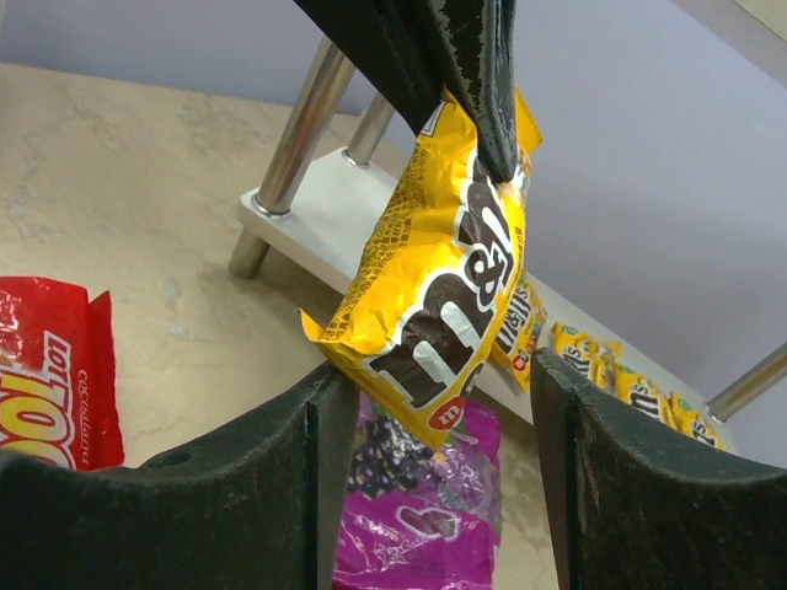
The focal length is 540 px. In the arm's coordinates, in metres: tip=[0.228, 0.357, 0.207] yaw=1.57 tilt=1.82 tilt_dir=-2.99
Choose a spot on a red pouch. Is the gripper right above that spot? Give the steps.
Red pouch: pixel (15, 374)
Spot straight below the gripper: (444, 358)
Gap right in the picture ≈ -0.123 m
Gap up in the picture ≈ 0.037 m (measured parallel to the ground, though from here the point appears below the landing spot)
Picture right, in the arm's axes = (cos(yaw), sin(yaw)) = (cos(1.57), sin(1.57)) = (0.001, 1.000)
Picture up, in the arm's axes = (-sin(yaw), cos(yaw)) = (-1.000, 0.001)
Move = gap right * picture right + gap up * picture up = -0.123 * (0.001, 1.000) + 0.037 * (-1.000, 0.001) = (-0.037, -0.123) m
Target = tip + move = (0.228, 0.357) + (-0.037, -0.123) = (0.191, 0.234) m
Length of the move = sqrt((-0.037)^2 + (-0.123)^2) = 0.128 m
Lined up (within 0.02 m)? 0.128 >= 0.02, so no
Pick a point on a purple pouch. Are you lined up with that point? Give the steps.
Purple pouch: pixel (419, 531)
Spot straight below the gripper: (444, 358)
Gap right in the picture ≈ 0.072 m (measured parallel to the ground, though from here the point appears left of the landing spot)
Gap up in the picture ≈ 0.052 m (measured parallel to the ground, though from here the point appears below the landing spot)
Picture right, in the arm's axes = (cos(yaw), sin(yaw)) = (cos(1.57), sin(1.57)) = (0.001, 1.000)
Picture up, in the arm's axes = (-sin(yaw), cos(yaw)) = (-1.000, 0.001)
Move = gap right * picture right + gap up * picture up = 0.072 * (0.001, 1.000) + 0.052 * (-1.000, 0.001) = (-0.052, 0.072) m
Target = tip + move = (0.228, 0.357) + (-0.052, 0.072) = (0.176, 0.429) m
Length of the move = sqrt((-0.052)^2 + 0.072^2) = 0.089 m
Lined up (within 0.02 m)? 0.089 >= 0.02, so no
